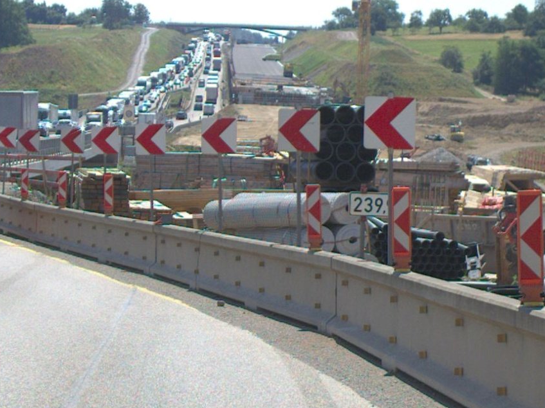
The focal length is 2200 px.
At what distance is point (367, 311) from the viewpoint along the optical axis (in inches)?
825

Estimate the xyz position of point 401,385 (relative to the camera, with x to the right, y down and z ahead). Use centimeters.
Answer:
(99, 138, 1686)

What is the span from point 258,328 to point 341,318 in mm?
1079

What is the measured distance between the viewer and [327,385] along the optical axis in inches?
666

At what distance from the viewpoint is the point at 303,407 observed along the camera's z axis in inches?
601

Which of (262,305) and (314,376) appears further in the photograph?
(262,305)

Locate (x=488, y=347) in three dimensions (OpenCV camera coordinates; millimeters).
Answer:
(1457, 967, 14969)

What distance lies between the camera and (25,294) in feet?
92.4

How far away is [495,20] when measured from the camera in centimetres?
2123

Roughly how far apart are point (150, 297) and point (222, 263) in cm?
155

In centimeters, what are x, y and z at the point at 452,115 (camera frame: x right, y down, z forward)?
(174, -85, 2148)

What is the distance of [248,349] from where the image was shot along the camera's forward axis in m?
20.3

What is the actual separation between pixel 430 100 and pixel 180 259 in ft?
39.7

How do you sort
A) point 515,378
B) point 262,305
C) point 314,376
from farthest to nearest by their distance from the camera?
point 262,305, point 314,376, point 515,378

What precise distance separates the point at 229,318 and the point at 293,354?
4.64 metres

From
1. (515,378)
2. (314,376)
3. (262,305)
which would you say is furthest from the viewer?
(262,305)

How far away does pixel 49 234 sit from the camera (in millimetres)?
45655

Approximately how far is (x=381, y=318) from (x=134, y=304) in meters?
7.27

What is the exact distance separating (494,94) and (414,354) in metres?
4.20

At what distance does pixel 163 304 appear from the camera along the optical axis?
27.0 metres

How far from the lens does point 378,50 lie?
21.3m
